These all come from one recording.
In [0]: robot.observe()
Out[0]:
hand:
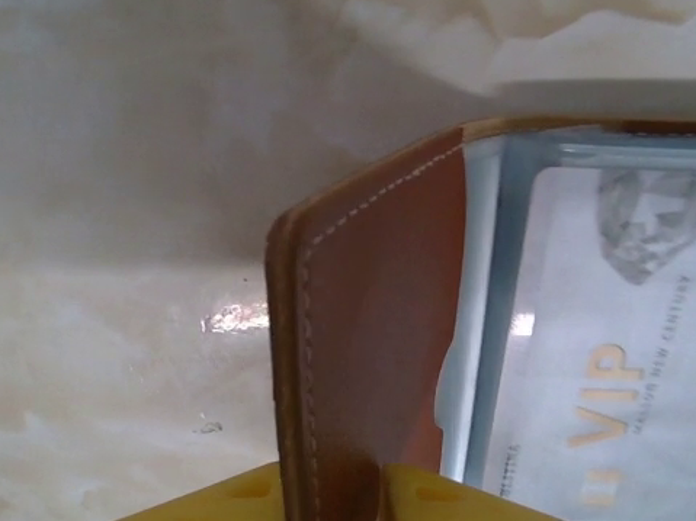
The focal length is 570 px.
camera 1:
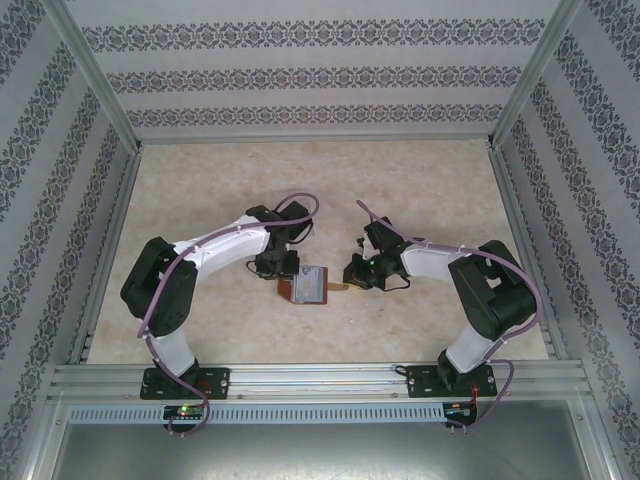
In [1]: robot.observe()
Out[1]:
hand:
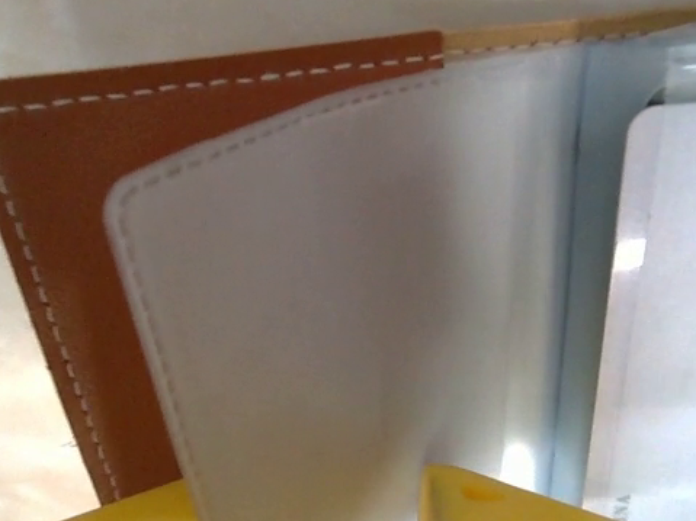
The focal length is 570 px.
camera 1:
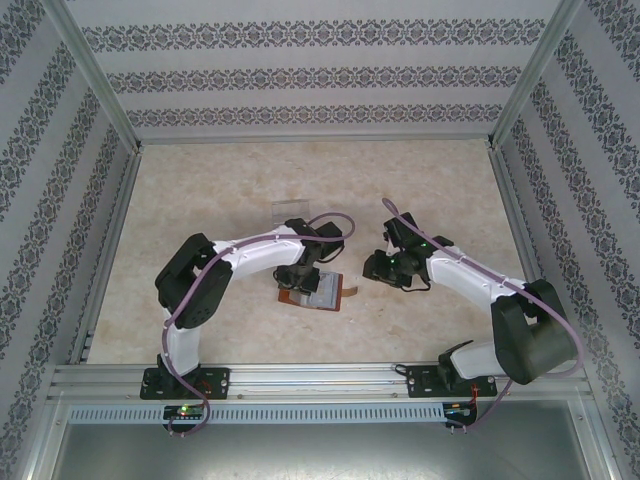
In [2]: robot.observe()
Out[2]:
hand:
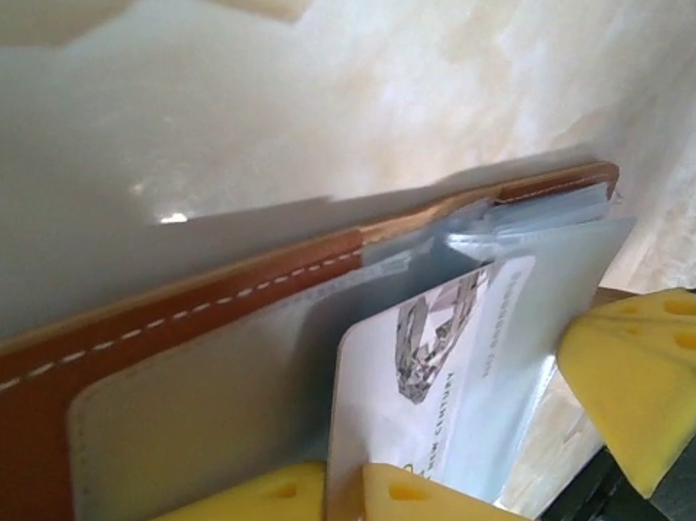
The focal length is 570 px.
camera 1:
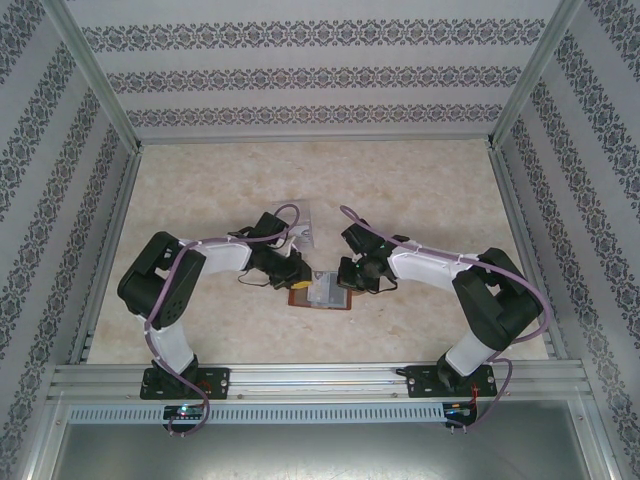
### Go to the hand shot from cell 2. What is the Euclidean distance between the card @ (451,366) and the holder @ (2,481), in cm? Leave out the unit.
7.5

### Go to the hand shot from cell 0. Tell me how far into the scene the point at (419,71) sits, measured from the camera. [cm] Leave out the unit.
11.1

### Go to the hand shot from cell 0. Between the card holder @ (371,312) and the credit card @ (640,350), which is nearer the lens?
card holder

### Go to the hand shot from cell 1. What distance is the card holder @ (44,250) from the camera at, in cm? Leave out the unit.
6.8

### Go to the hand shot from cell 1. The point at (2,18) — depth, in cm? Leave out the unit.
8.7

